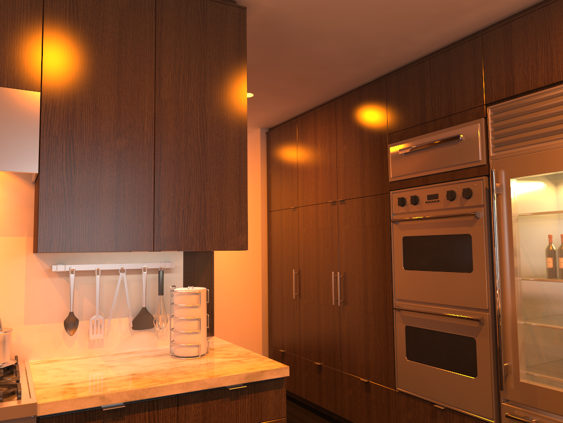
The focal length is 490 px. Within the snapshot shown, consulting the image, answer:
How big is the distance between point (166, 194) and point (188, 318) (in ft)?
1.77

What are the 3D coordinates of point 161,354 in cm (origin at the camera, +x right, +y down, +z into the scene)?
(-53, 64, 216)

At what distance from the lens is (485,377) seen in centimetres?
260

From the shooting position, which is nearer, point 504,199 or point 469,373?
point 504,199

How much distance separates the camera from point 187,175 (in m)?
2.16

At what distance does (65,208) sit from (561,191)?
2.19 metres

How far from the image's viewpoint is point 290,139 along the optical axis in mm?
4489

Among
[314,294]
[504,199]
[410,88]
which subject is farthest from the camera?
[314,294]

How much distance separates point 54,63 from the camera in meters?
1.93

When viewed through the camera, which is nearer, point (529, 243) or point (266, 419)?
point (266, 419)

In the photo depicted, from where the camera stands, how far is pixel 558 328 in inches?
89.5

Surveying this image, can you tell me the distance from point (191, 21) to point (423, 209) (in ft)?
5.70

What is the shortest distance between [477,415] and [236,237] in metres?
1.66

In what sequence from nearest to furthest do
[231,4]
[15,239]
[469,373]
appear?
[15,239], [231,4], [469,373]

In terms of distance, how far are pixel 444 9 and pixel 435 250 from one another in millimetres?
1343

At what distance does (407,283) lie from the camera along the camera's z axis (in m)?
3.12

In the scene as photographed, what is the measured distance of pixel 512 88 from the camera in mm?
2519

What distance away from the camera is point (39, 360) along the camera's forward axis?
2086 millimetres

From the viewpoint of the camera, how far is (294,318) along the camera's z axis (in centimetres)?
433

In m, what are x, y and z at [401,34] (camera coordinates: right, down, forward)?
(0.69, -1.01, 2.80)

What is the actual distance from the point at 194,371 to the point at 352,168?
7.25 feet

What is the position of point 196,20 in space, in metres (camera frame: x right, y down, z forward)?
(-0.39, -0.87, 2.24)

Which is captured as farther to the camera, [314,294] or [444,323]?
[314,294]
